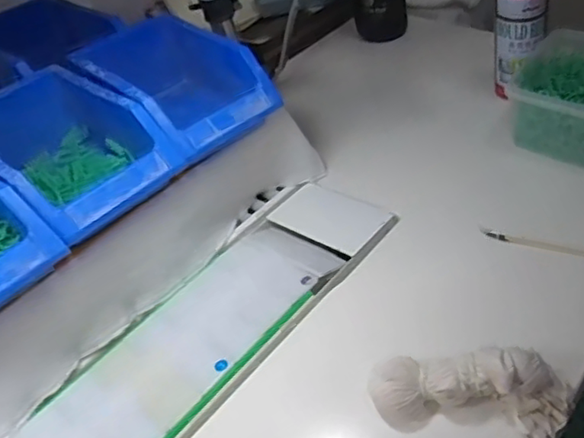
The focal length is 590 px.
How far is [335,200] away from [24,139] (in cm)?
31.7

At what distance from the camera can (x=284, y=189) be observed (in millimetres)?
726

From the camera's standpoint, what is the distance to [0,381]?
55.3 cm

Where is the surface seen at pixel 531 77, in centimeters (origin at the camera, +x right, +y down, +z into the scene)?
(29.7, -17.7, 69.2)

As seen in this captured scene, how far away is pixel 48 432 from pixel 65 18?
0.512 m

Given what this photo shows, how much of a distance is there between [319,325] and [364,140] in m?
0.277

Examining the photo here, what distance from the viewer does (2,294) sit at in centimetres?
50.5

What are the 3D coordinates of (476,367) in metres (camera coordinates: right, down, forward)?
(0.147, 0.117, 0.447)

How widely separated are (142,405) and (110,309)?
107 mm

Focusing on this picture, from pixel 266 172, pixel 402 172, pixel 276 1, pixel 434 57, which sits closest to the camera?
pixel 266 172

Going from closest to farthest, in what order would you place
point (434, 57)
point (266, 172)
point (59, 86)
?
point (59, 86), point (266, 172), point (434, 57)

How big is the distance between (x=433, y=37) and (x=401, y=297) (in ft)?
1.463

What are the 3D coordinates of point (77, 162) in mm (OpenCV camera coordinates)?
(-200, -56, 642)

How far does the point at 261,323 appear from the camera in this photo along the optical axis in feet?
1.888

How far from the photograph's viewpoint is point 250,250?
653 millimetres

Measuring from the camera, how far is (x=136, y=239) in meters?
0.609

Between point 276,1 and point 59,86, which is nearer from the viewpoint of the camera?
point 59,86

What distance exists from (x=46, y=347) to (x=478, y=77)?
2.068ft

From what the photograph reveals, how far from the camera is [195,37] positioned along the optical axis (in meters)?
0.670

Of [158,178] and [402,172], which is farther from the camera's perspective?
[402,172]

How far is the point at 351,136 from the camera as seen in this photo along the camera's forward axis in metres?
0.882

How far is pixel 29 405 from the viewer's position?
1.872ft

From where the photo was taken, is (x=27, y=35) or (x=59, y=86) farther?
(x=27, y=35)
